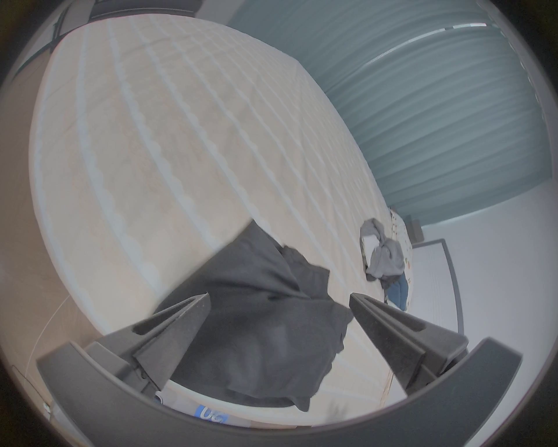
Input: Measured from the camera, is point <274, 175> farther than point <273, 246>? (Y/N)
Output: Y
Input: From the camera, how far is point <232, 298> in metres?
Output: Point <232, 298> sits about 0.155 metres away.
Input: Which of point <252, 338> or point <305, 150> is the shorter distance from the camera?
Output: Point <252, 338> is nearer.
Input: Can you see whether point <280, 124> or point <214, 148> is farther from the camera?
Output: Point <280, 124> sits farther back.
